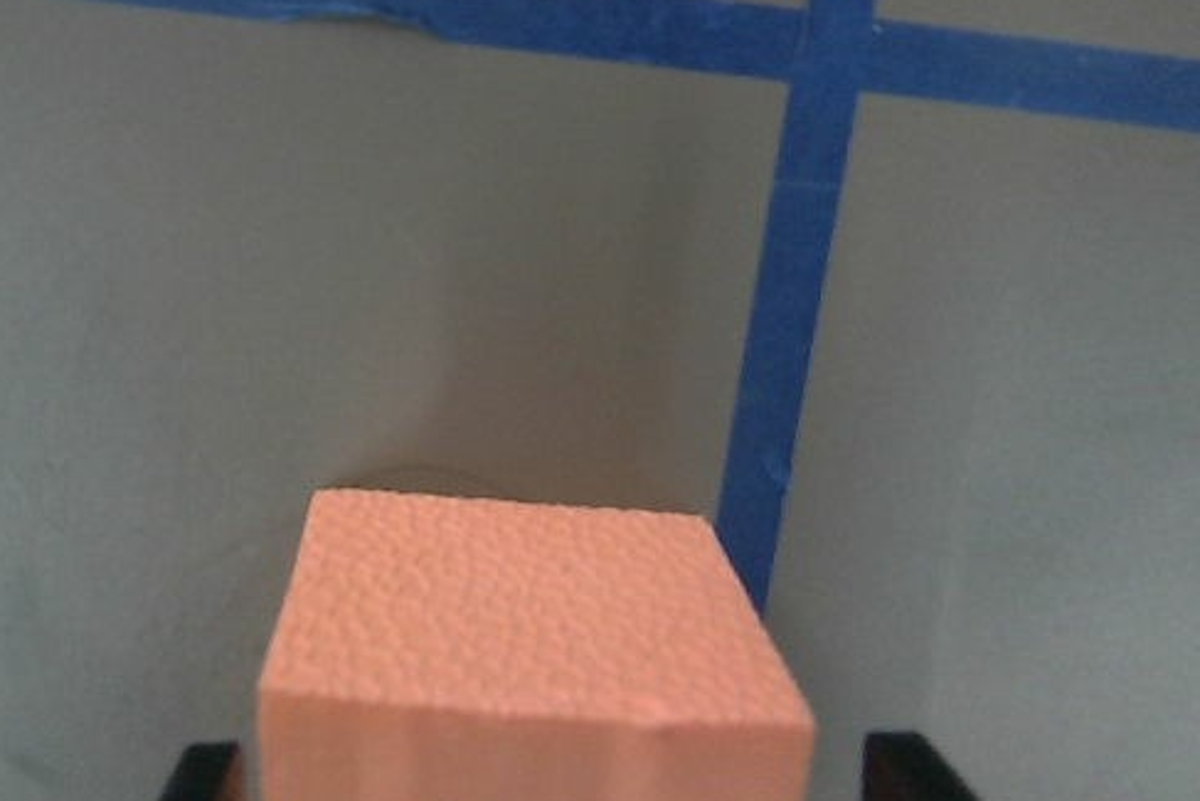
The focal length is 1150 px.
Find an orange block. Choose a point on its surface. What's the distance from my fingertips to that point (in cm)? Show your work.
Where the fingertips would meet: at (548, 775), depth ≈ 16.0 cm
Orange block: at (538, 728), depth ≈ 11.7 cm
Forward = object depth − fingertip depth = 11.7 − 16.0 = -4.3 cm
Right of the fingertips ≈ -0.4 cm
Down from the fingertips ≈ -2.0 cm
Straight-line distance = √(forward² + right² + down²) = √((-4.3)² + (-0.4)² + (-2.0)²) = 4.8 cm
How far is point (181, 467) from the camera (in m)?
0.17
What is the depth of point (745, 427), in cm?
17.1
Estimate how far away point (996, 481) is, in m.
0.17
